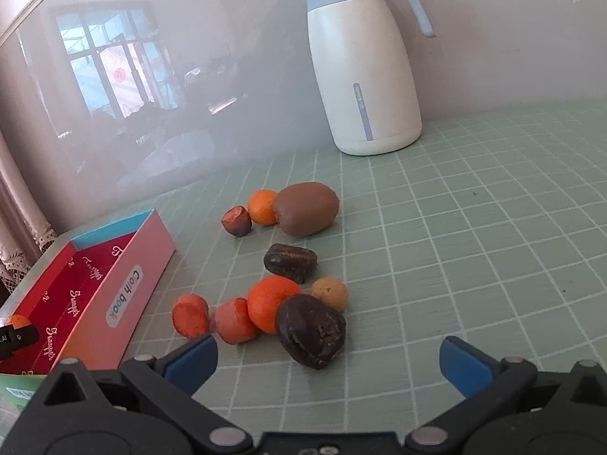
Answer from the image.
Operator: Suppose a leash fixed at the camera lets a toy go as far as the white jug at most. Could the toy get to the dark wrinkled fruit located at 311,329?
Robot: yes
Operator: If a fog effect that thickens with distance were added to this image, which of the white jug or the dark wrinkled fruit located at 311,329 would look more washed out?
Robot: the white jug
